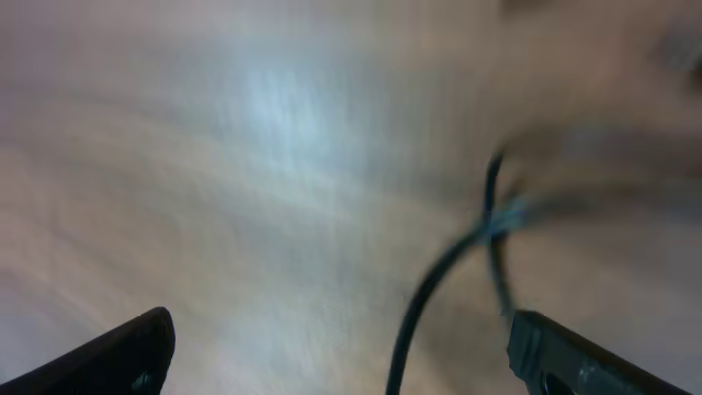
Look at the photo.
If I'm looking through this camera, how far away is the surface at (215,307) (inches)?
about 7.5 inches
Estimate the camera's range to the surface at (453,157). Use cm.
about 13.2 centimetres
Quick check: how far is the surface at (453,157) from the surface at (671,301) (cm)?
about 7.9 centimetres
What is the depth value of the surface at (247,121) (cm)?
about 17.5 centimetres
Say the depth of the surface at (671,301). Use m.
about 0.106 metres
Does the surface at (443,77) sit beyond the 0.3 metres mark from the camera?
no
